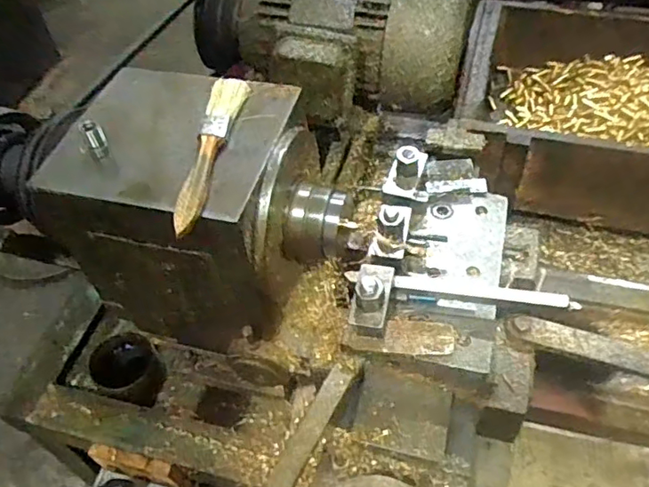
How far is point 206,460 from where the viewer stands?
599mm

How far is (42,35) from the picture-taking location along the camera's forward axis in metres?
2.31

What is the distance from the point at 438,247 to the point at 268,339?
0.17m

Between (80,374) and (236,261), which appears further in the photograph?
(80,374)

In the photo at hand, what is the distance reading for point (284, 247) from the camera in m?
0.47

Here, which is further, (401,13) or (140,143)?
(401,13)

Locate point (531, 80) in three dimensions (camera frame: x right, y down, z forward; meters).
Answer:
(0.316, -0.249, 0.863)

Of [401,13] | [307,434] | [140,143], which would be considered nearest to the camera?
[307,434]

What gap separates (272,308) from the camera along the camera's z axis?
481 millimetres

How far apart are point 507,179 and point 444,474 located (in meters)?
0.39

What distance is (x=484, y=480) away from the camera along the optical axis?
528 mm

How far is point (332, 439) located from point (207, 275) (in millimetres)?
164

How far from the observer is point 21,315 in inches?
64.68

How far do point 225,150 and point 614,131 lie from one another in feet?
1.81

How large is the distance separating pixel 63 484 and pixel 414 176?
3.935 ft

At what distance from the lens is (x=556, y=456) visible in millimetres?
530

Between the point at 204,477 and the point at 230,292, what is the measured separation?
0.829ft

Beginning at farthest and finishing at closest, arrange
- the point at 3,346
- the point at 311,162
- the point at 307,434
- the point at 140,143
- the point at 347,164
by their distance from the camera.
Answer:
1. the point at 3,346
2. the point at 347,164
3. the point at 311,162
4. the point at 140,143
5. the point at 307,434

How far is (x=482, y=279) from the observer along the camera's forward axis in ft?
1.51

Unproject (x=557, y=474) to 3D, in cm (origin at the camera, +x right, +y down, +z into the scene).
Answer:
(21.4, 21.2, 51.9)

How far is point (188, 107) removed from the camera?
0.48 m

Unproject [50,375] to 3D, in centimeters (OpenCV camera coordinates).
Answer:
(-33.2, 16.0, 68.4)

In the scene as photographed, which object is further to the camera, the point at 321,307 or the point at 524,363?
the point at 321,307
